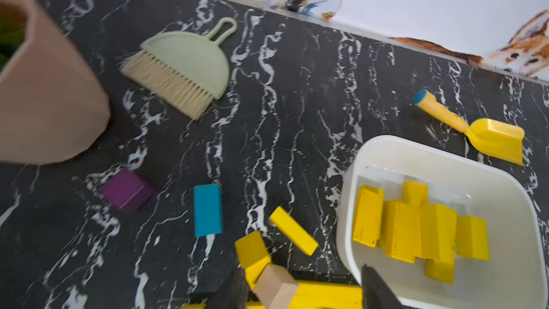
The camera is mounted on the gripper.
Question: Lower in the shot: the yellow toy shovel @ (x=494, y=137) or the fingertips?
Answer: The fingertips.

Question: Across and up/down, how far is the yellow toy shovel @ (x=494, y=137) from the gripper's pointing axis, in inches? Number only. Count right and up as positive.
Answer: [12.3, -1.9]

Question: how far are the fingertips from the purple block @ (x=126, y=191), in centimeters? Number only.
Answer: 21.8

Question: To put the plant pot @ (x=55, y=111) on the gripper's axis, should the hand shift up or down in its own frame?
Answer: up

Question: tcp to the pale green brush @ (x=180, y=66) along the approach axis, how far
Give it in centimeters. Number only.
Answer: 24.8

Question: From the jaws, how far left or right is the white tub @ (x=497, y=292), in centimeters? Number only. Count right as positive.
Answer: 23.4

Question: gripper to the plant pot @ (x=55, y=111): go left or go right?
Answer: left

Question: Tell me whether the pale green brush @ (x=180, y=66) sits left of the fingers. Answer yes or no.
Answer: Yes.

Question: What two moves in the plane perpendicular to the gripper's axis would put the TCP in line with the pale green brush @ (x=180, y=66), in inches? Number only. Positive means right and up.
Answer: [-6.5, 2.2]

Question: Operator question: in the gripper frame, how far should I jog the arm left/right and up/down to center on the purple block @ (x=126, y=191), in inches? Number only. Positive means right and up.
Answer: [-7.0, -1.6]

